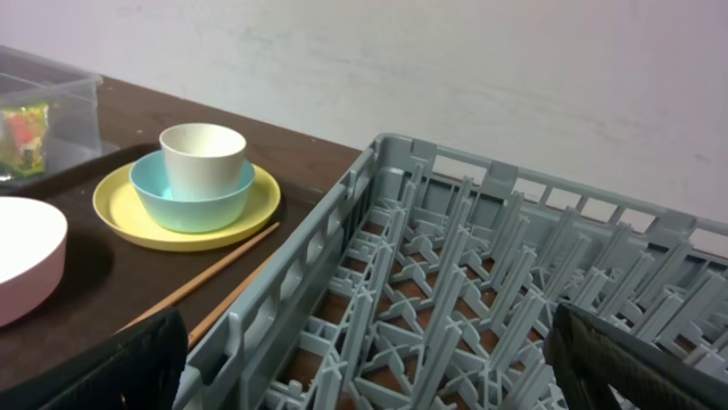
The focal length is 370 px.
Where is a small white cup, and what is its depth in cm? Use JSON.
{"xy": [200, 181], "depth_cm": 33.9}
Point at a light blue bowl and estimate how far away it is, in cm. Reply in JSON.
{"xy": [193, 216], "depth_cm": 34.7}
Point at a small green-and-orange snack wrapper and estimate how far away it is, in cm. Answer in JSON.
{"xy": [24, 120], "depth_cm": 35.8}
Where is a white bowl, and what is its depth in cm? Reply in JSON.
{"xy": [34, 226], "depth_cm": 29.5}
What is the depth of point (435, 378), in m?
0.231
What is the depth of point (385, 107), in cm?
59.1
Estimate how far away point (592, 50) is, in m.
0.474
